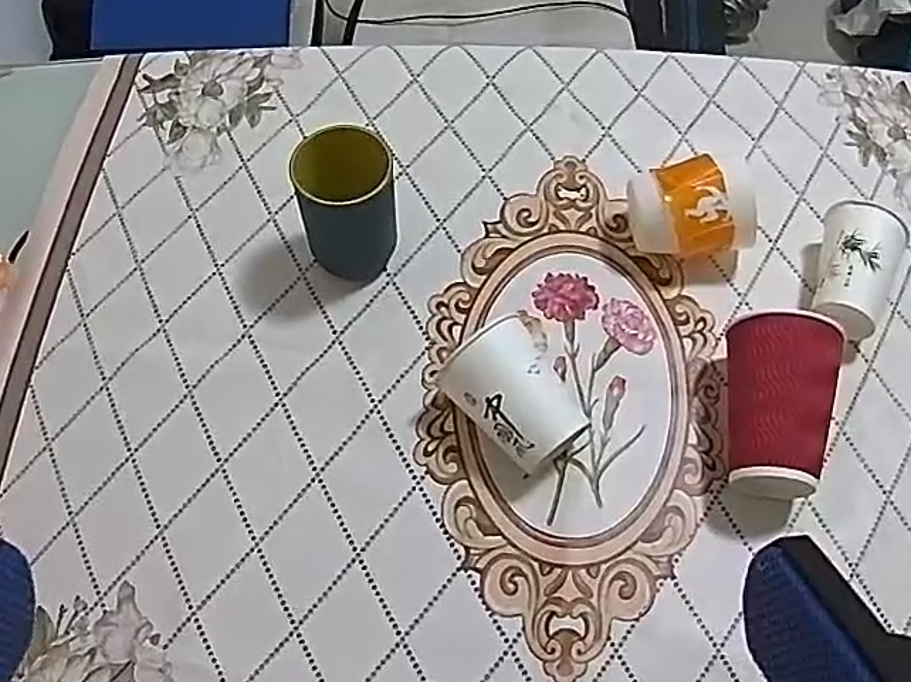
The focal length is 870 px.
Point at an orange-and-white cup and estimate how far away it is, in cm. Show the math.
Location: (688, 210)
Edges: (686, 161), (698, 255)
Size in pixels = √((698 - 686)² + (255 - 161)²) = 95 px
Physical size ≈ 7.2 cm
Depth = focal length × physical size / size in pixels = 870 × 7.2 / 95 = 65.9 cm
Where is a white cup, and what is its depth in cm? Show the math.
Location: (500, 376)
Edges: (468, 341), (567, 449)
Size in pixels = √((567 - 468)² + (449 - 341)²) = 147 px
Physical size ≈ 9.5 cm
Depth = focal length × physical size / size in pixels = 870 × 9.5 / 147 = 56.2 cm
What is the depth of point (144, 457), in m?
0.61
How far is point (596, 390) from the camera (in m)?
0.62
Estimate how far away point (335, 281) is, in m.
0.68
